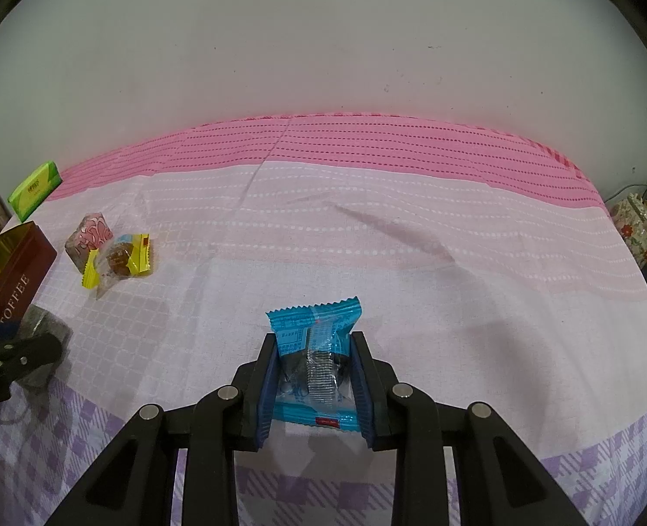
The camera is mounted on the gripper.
Is pixel (x=329, y=249) or pixel (x=408, y=364) the nearer one? Answer in a sentence.
Between pixel (x=329, y=249) and pixel (x=408, y=364), the one closer to the camera is pixel (x=408, y=364).

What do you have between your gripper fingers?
A blue wrapped packet

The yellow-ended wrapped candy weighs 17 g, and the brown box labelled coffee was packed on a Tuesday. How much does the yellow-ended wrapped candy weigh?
17 g

Which object has the greater depth, pixel (x=428, y=168) or pixel (x=235, y=471)? Answer in a sentence.
Of pixel (x=428, y=168) and pixel (x=235, y=471), the more distant from the viewpoint is pixel (x=428, y=168).

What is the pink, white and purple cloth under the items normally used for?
It is normally used to cover and protect a surface.

Is pixel (x=295, y=103) at a shallower depth than the blue wrapped snack at (x=316, y=347)? Return a boolean.
false

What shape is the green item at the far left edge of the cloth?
A small rectangular block

